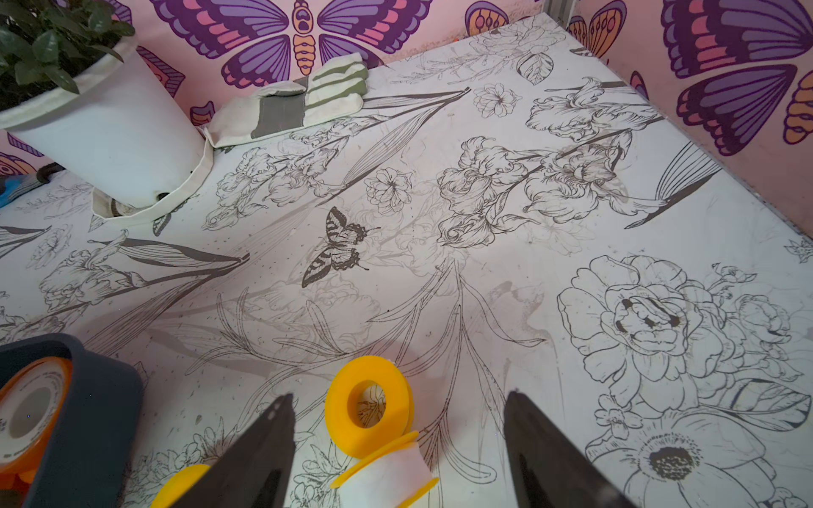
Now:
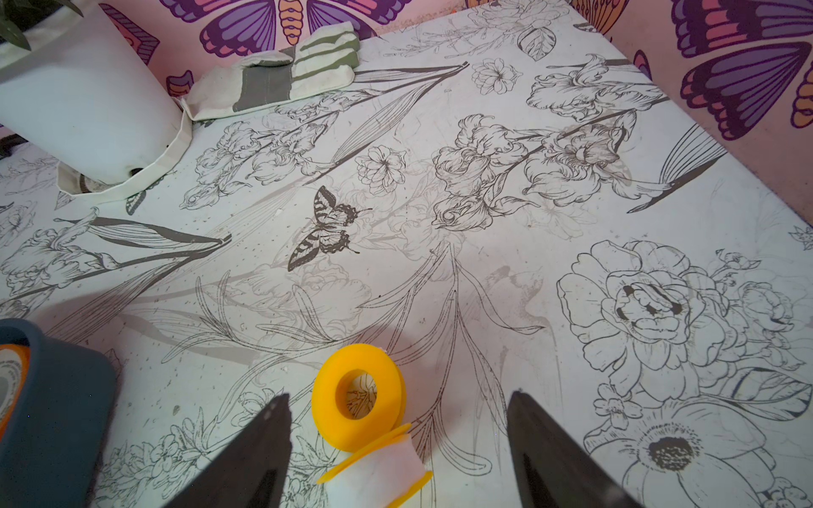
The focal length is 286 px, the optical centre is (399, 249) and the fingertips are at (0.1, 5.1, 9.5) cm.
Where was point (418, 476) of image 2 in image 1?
[426, 480]
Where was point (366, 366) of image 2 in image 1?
[375, 377]
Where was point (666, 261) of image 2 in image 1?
[663, 275]
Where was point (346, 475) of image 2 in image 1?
[357, 477]
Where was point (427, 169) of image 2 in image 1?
[432, 189]
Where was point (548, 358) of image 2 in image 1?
[550, 370]
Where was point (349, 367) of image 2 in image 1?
[359, 378]
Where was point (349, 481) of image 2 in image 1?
[360, 483]
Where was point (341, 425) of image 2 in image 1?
[352, 433]
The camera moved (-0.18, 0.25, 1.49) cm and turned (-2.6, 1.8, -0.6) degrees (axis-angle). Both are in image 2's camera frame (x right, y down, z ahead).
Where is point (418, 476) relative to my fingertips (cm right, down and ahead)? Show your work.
Match in image 1: (426, 480)
Lens distortion: small
Corrected for the turn = (426, 480) rotated by (2.6, -1.8, 0.6) degrees = (414, 459)
Shift in y = 459 − 476 = -17 px
Pixels from centre = 459 − 249 = 210 px
Depth = (focal length × move down − pixels from centre × move ahead) / shift = (286 × 0.25 − 210 × 1.49) / (-17) = (71.5 − 312.9) / (-17) = -241.4 / (-17) = 14.2 cm
Right of the camera ≈ 0.9 cm
Down from the camera ≈ 10.5 cm
From the fingertips = (right, down, depth) − fingertips = (0.9, 10.5, 14.2) − (0.1, 5.1, 9.5) = (0.8, 5.4, 4.7) cm
If I closed now, would that point be between the fingertips? no
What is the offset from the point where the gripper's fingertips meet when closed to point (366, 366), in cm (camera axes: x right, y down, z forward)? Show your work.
Match in image 1: (375, 377)
Lens distortion: small
Corrected for the turn = (375, 377) rotated by (2.6, -1.8, 0.6) degrees = (365, 362)
Shift in y = 362 − 366 = -4 px, too small to triangulate
Depth by eye ≈ 18.8 cm
Right of the camera ≈ -2.2 cm
Down from the camera ≈ 7.2 cm
From the fingertips = (right, down, depth) − fingertips = (-2.2, 7.2, 18.8) − (0.1, 5.1, 9.5) = (-2.3, 2.1, 9.3) cm
If I closed now, would that point be between the fingertips? no
